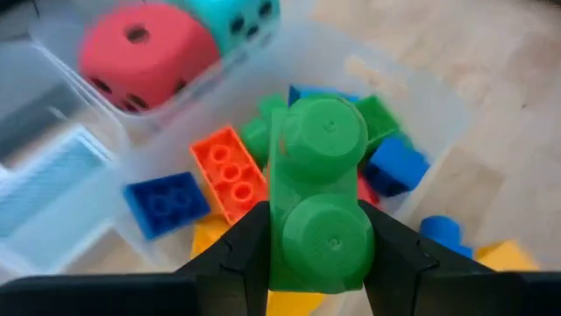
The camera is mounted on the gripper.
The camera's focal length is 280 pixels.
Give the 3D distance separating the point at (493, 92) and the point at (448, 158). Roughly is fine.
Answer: about 4 inches
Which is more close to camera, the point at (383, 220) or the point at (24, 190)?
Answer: the point at (383, 220)
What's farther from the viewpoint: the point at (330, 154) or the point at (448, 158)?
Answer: the point at (448, 158)
